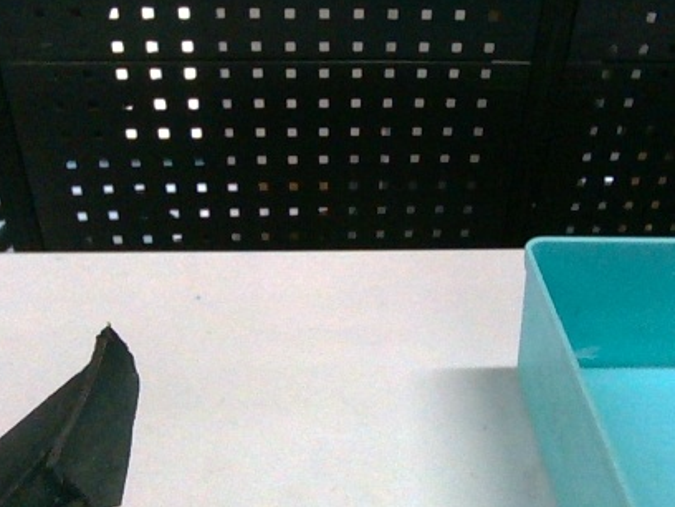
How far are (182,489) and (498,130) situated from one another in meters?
0.566

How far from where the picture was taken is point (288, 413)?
1.370 ft

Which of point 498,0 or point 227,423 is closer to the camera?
point 227,423

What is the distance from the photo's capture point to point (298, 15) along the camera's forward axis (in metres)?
0.696

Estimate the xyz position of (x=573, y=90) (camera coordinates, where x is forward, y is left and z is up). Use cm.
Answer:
(76.5, -27.5, 19.1)

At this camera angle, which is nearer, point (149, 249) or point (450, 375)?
point (450, 375)

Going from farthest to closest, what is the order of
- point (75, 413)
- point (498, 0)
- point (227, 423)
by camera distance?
point (498, 0), point (227, 423), point (75, 413)

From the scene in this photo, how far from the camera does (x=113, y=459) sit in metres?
0.092

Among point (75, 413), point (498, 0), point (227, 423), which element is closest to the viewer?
point (75, 413)

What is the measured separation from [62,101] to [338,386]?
48.8 cm

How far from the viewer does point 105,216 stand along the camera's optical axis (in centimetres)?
80.9

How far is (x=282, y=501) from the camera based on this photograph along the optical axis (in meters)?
0.369

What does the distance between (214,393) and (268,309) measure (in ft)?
0.288

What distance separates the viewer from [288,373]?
0.444 m

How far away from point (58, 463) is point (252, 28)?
67.7 cm

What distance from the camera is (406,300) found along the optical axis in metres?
0.507

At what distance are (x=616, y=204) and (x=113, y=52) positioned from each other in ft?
2.082

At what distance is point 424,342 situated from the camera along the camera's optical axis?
0.470m

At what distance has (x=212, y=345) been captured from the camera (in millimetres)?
467

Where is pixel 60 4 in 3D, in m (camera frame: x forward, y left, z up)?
(0.672, 0.280, 0.252)

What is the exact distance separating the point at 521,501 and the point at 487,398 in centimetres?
7.4

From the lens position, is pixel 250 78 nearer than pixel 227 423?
No

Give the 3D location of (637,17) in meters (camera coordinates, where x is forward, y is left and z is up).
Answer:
(0.723, -0.335, 0.264)
